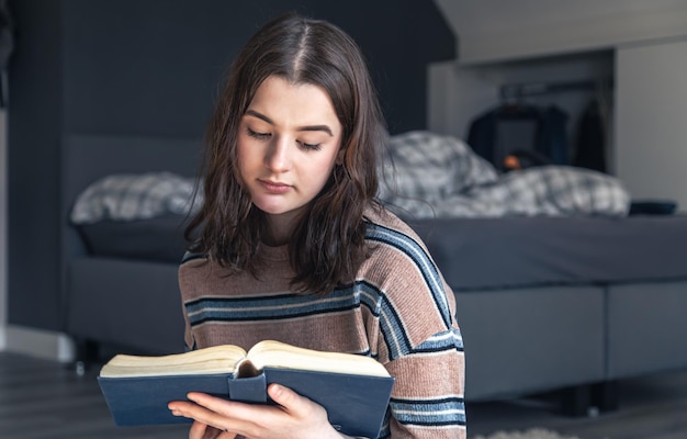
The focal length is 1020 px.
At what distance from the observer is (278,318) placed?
1.17 m

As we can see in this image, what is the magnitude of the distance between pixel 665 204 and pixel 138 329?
197 cm

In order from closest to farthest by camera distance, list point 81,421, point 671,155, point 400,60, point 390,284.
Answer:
point 390,284, point 81,421, point 671,155, point 400,60

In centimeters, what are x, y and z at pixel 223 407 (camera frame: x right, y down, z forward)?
(-11, 18, 96)

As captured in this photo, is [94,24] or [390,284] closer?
[390,284]

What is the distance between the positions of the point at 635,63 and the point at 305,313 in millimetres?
4162

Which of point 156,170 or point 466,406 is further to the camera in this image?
point 156,170

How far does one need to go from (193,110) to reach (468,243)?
228 centimetres

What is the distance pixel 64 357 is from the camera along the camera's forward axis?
4.13 metres

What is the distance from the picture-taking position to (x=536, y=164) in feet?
17.8

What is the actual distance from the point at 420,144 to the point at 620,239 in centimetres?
128

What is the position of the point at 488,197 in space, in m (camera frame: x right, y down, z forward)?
(0.54, -0.08, 3.79)

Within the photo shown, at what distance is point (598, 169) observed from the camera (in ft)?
18.0

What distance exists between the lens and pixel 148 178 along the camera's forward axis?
3.94 meters

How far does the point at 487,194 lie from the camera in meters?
3.83

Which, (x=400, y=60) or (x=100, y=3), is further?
(x=400, y=60)

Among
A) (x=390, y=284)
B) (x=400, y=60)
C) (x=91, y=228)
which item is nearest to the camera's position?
(x=390, y=284)

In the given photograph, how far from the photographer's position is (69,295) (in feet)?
13.3

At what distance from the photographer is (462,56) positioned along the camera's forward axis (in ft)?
19.7

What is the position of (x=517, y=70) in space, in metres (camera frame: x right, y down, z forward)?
(1.03, -0.88, 6.00)

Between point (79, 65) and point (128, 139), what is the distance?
1.19 ft

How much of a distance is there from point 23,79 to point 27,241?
2.24 ft

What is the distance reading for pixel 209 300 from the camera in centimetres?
123
